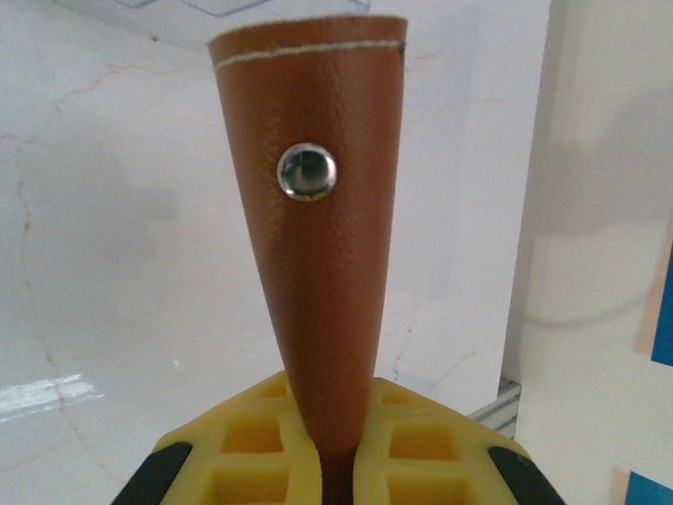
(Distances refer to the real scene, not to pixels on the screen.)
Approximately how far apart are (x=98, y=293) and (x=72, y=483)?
0.299 ft

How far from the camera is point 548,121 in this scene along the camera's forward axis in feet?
1.599

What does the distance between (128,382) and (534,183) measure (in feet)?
1.573

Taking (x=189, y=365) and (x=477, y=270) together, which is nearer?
(x=189, y=365)

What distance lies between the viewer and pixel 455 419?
71 millimetres

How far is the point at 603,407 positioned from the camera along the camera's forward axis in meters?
0.456

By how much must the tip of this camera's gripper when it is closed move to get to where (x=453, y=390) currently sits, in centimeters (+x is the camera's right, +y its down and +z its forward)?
(11.9, 10.5, 32.0)

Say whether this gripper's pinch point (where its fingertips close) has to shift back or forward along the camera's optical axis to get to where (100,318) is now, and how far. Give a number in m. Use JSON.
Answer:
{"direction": "forward", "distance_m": 0.095}

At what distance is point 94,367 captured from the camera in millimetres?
191

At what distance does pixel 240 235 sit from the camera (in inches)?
9.07

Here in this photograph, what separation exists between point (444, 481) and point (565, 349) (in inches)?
19.77

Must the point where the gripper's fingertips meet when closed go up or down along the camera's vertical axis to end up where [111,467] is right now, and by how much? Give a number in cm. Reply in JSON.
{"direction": "down", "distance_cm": 7.3}

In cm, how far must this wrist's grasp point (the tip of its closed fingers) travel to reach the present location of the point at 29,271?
15.0

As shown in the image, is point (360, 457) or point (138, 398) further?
point (138, 398)

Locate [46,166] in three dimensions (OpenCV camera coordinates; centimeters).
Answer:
(-11.8, -3.5, 16.8)

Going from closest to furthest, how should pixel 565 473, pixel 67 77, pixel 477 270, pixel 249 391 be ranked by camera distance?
pixel 249 391 → pixel 67 77 → pixel 477 270 → pixel 565 473

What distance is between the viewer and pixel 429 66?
316mm

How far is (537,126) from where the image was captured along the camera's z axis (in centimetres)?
49.7

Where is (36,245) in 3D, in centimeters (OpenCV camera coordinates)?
(-12.3, -0.3, 16.9)

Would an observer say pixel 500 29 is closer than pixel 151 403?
No

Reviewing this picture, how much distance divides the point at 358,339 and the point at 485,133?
36.9cm

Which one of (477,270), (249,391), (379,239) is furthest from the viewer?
(477,270)

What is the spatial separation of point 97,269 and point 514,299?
0.479 metres

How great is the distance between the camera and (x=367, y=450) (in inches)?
2.46

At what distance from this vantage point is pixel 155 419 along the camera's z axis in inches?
8.40

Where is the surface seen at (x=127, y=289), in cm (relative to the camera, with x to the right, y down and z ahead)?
(-9.8, 1.8, 19.5)

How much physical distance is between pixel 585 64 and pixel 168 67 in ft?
1.517
